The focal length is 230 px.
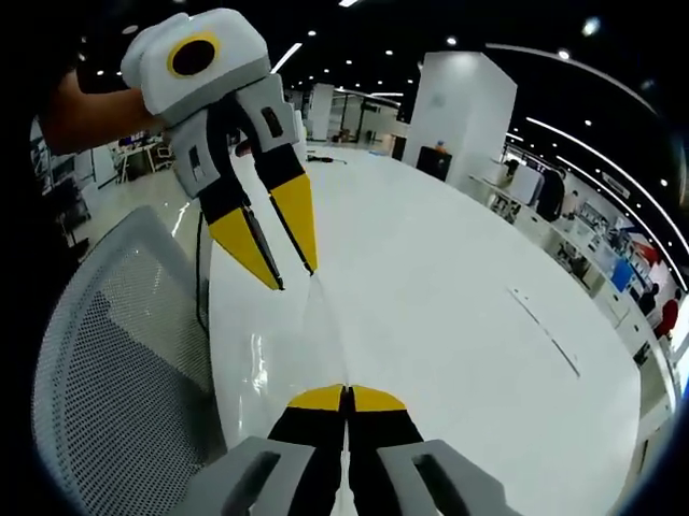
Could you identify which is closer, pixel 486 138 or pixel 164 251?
pixel 164 251

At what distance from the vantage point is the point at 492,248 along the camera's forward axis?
1.956 ft

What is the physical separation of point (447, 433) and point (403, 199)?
74.0cm

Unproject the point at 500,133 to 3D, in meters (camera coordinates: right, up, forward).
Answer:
(2.035, 1.883, 2.031)

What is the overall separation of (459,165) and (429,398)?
2690 millimetres

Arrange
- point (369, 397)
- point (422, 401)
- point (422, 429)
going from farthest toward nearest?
1. point (422, 401)
2. point (422, 429)
3. point (369, 397)

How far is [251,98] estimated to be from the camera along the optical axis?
0.10 metres

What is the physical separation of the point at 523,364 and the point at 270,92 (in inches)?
18.34

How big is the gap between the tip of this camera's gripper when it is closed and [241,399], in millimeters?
155

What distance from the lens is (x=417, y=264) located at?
0.44m

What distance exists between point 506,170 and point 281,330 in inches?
110.13

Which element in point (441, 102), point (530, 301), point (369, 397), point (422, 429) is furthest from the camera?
point (441, 102)

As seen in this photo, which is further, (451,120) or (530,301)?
(451,120)

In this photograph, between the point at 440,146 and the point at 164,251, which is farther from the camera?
the point at 440,146

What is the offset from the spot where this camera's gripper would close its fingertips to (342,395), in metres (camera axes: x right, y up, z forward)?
(-0.012, 0.001, -0.032)

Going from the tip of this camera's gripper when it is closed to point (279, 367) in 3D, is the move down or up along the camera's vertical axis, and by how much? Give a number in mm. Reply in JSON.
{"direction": "down", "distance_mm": 47}

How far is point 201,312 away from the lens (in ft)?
0.91

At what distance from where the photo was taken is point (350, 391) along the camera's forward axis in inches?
4.00

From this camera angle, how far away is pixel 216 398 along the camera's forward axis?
7.40 inches

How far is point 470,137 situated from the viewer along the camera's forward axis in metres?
1.97

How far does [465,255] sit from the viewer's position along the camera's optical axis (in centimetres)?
51.9

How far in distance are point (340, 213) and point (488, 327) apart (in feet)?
1.43

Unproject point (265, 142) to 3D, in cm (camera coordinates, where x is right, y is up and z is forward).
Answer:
(-4.6, 7.7, 10.9)

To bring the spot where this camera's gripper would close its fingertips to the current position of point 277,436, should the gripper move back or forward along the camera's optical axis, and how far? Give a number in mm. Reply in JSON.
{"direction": "back", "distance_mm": 68}

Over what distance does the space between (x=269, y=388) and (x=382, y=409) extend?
0.17m

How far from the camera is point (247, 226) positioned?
0.11 metres

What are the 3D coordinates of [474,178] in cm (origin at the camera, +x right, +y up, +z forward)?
(154.2, 117.1, 222.8)
